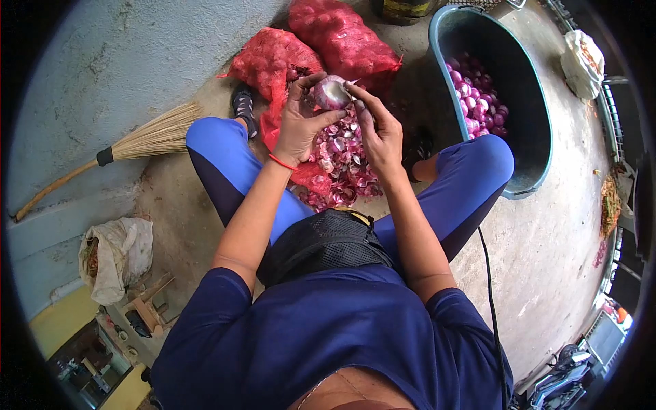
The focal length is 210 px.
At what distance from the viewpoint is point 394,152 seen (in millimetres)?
287

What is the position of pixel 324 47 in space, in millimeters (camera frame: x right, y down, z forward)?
(-16, -568, 599)

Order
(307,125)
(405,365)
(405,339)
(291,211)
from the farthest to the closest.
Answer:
1. (291,211)
2. (307,125)
3. (405,339)
4. (405,365)

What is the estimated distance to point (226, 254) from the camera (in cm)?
31.3

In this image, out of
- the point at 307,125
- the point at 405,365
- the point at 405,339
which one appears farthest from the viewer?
the point at 307,125

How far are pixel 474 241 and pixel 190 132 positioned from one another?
1.095m

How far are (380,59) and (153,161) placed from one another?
115.0 centimetres

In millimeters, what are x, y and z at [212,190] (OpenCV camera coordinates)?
(-219, -29, 350)

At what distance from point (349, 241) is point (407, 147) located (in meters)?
0.540

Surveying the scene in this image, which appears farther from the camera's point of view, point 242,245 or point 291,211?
point 291,211

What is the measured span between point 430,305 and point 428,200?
0.697ft

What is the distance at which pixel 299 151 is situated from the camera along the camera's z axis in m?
0.304

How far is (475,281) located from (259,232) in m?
1.048

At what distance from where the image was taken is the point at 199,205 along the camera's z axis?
0.847m

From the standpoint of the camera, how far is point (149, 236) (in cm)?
83.3

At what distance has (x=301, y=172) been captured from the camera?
28.23 inches

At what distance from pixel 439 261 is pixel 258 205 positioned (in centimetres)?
31.2

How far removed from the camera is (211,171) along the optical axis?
12.95 inches

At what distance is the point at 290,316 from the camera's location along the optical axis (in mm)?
200

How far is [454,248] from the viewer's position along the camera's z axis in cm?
35.7

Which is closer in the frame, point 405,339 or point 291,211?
point 405,339

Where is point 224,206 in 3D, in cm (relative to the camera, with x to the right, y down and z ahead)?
(-19.7, 0.1, 36.3)
